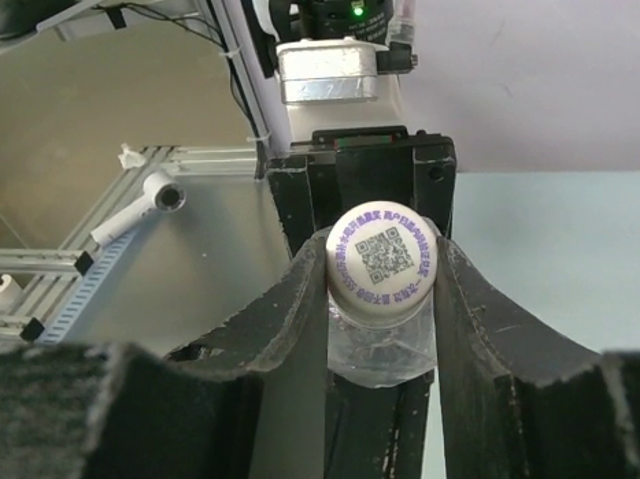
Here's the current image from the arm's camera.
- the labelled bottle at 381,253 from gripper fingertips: 2 centimetres
